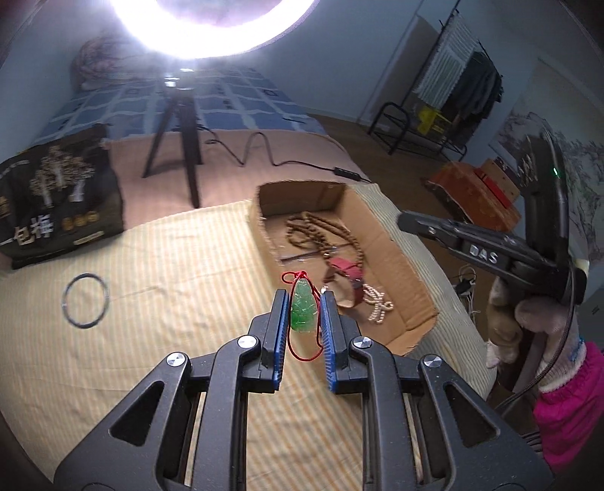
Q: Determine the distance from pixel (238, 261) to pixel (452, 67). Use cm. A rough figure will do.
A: 225cm.
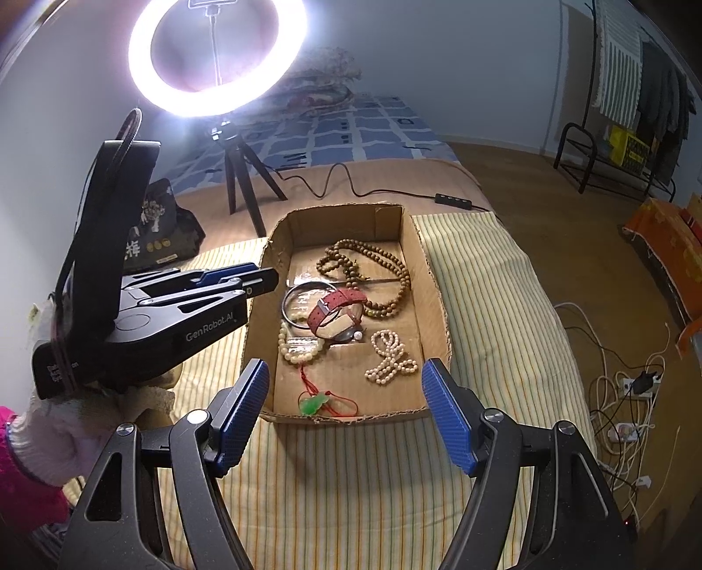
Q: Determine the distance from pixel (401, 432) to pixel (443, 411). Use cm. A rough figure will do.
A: 16cm.
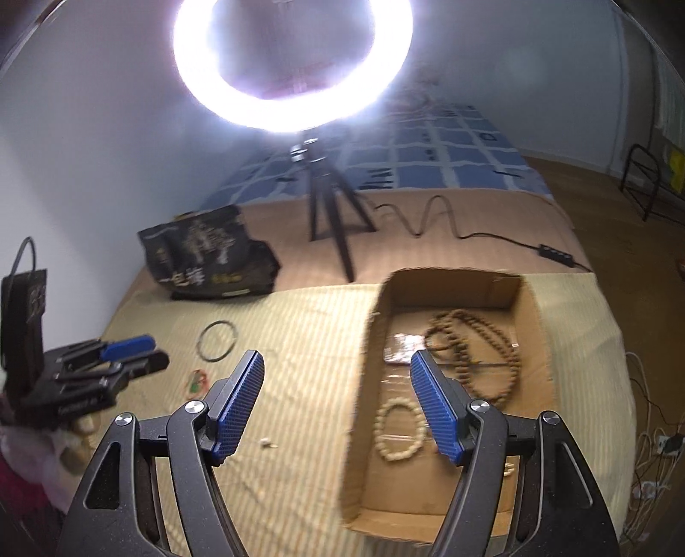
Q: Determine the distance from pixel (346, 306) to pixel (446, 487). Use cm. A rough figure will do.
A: 25cm.
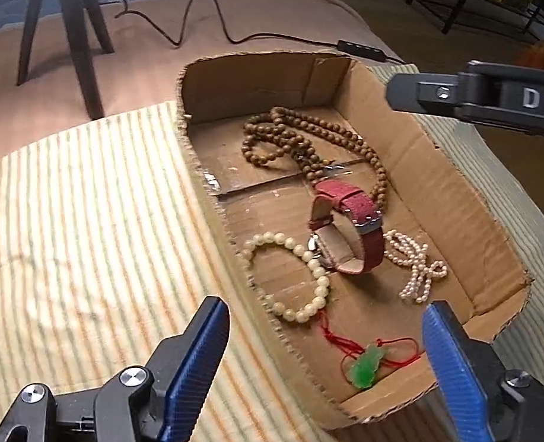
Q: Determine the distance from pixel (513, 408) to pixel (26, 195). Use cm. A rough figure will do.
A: 30cm.
